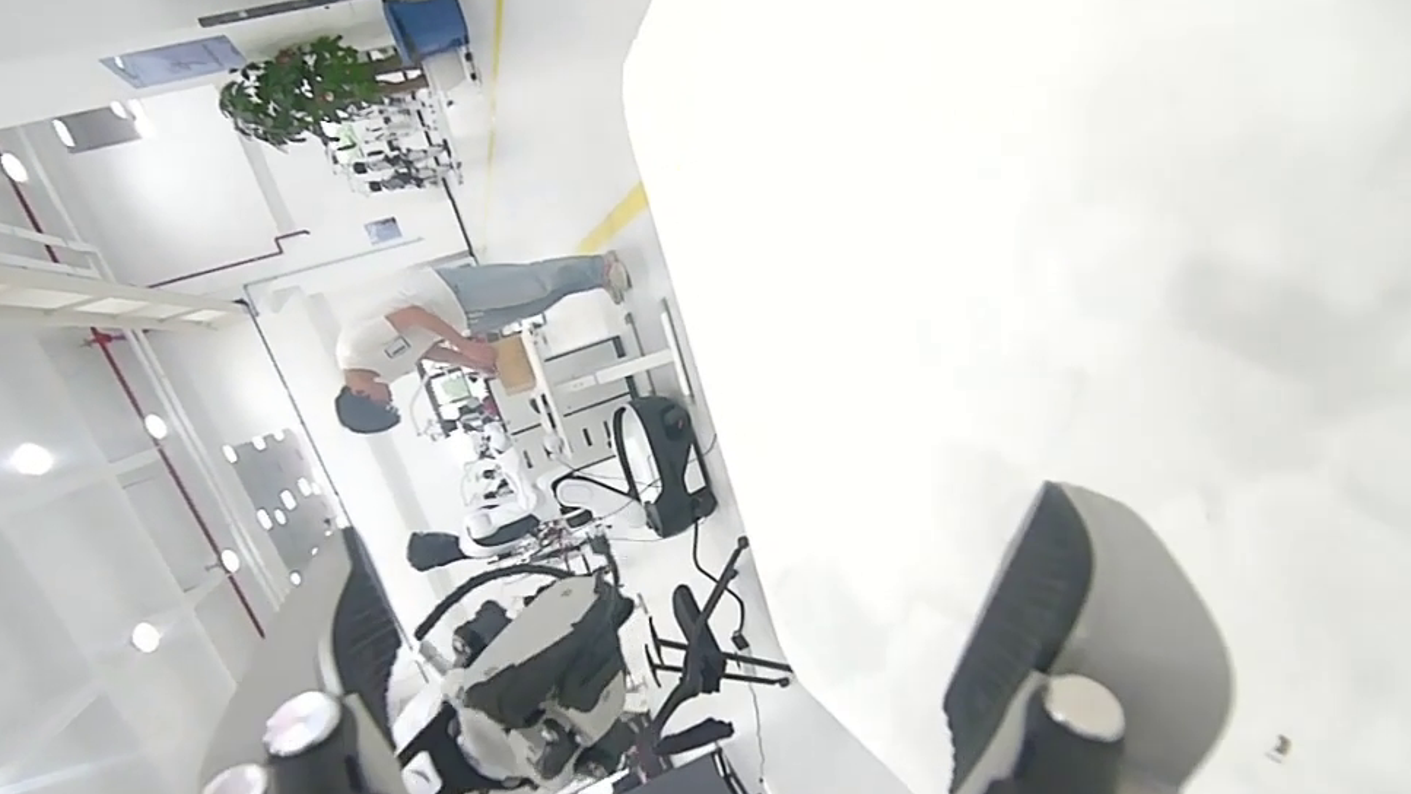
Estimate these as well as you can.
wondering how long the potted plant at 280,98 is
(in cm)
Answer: approx. 109.5 cm
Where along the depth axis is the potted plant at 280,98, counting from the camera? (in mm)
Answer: approx. 4586 mm
